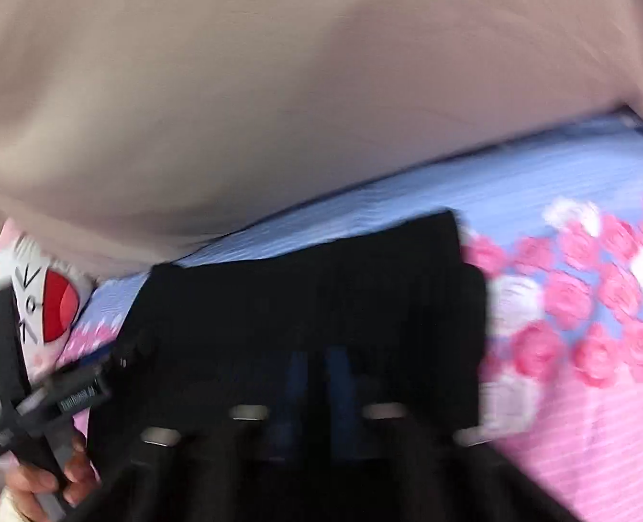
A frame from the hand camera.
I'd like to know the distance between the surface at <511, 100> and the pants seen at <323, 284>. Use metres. 0.186
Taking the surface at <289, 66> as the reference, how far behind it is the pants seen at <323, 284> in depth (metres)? 0.049
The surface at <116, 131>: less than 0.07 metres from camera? no
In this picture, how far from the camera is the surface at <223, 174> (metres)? 0.216
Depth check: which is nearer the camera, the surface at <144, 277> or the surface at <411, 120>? surface at <411, 120>
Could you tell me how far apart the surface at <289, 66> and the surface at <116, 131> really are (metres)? 0.130
